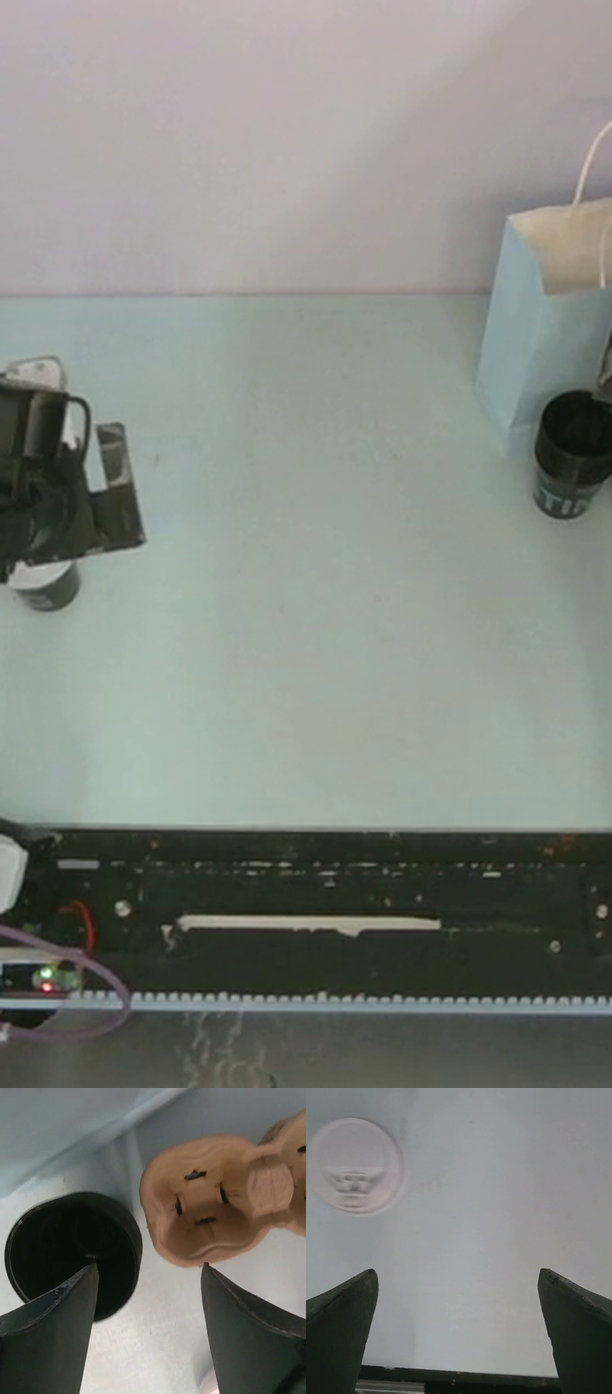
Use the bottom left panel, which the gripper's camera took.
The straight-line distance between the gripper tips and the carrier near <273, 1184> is 14.0 centimeters.
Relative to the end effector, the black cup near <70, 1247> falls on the left.
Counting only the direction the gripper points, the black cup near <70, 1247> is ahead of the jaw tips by 7.7 centimeters.
